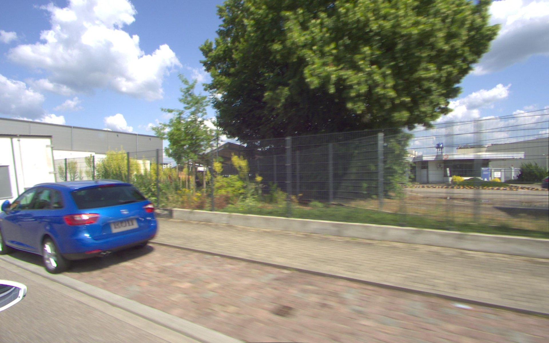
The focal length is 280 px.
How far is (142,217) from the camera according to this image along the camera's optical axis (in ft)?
16.7

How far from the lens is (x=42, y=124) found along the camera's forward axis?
48.1 m

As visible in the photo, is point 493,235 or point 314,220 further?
point 314,220

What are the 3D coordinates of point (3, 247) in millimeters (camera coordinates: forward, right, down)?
(5793, -5600, 1411)

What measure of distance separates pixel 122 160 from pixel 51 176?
13.4ft

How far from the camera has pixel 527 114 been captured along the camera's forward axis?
196 inches

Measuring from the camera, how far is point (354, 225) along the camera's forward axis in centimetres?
579

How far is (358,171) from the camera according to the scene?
1078 centimetres

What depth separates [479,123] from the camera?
5.57m

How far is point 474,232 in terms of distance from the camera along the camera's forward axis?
4.87 meters

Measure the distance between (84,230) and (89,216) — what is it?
8.5 inches

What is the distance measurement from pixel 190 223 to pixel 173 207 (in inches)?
52.4

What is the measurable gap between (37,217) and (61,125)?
56.9m

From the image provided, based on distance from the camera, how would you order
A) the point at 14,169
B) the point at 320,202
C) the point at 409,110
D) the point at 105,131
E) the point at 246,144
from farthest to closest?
the point at 105,131, the point at 246,144, the point at 320,202, the point at 409,110, the point at 14,169

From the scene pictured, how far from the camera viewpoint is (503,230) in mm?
5052

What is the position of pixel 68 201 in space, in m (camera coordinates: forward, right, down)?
(4.55, -3.34, 0.38)

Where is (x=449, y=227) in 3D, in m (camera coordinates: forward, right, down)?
(5.23, 3.25, 0.91)

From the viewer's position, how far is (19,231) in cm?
516

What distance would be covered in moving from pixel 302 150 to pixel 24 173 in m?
11.1

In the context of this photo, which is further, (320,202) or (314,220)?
(320,202)

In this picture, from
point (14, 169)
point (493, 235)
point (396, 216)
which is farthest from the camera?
point (14, 169)

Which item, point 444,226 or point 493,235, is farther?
point 444,226

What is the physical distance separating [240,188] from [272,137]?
6.59 m
